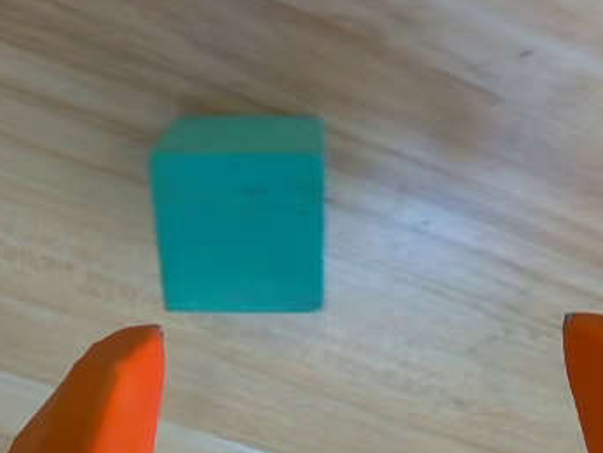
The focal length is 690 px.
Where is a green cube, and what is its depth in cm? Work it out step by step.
Location: (237, 180)
Opposite edges: (155, 213), (323, 213)
Span in the image = 323 - 155 = 168 px
True span ≈ 3.9 cm
Distance from the camera = focal length * true span / span in the image = 690 * 3.9 / 168 = 16.0 cm
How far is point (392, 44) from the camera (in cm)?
18.2
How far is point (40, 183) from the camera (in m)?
0.20
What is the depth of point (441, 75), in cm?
18.6
